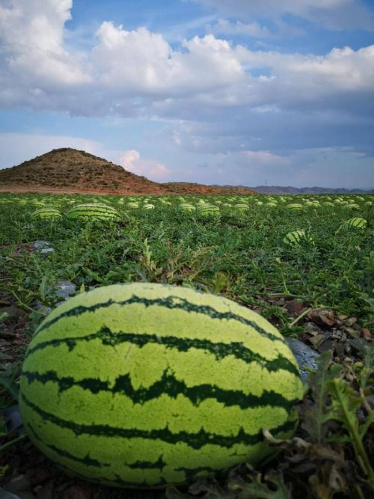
Camera-to-small stone @ x=303, y=356 range? (Unit: centimetres) Return JSON. -> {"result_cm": 95.0}
Camera-to-green leaf @ x=319, y=397 range? (Unit: centimetres) Return JSON. -> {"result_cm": 66.2}
Camera-to-watermelon @ x=155, y=385 range? (Unit: centimetres) Return JSON. -> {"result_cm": 64.4}
Camera-to-surface at x=115, y=360 range? (Unit: centimetres) Return JSON. -> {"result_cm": 65.7}
Camera-to-surface at x=187, y=416 range? (Unit: centimetres) Return JSON. -> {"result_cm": 64.1}
Camera-to-surface at x=255, y=409 range? (Unit: centimetres) Return JSON. -> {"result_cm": 66.4}
Give me the depth of the surface at x=100, y=326. (Unit: centimetres) Return JSON. -> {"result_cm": 68.5}
